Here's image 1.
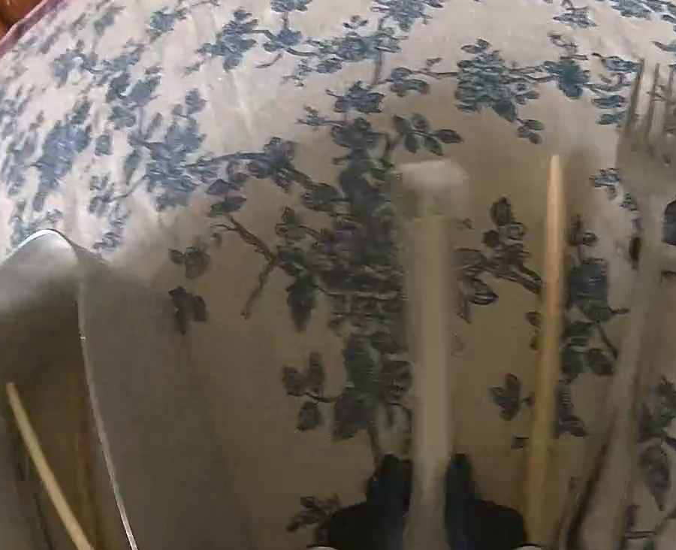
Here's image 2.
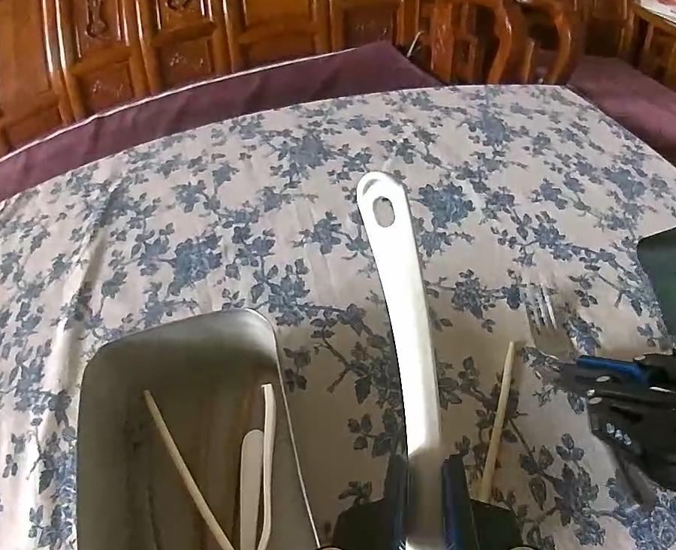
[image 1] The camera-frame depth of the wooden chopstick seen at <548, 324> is 12.6 cm.
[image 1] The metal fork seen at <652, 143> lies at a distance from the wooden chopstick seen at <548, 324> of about 8.8 cm.
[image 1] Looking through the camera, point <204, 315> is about 16.0 cm away.
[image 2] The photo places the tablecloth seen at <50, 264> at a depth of 41.8 cm.
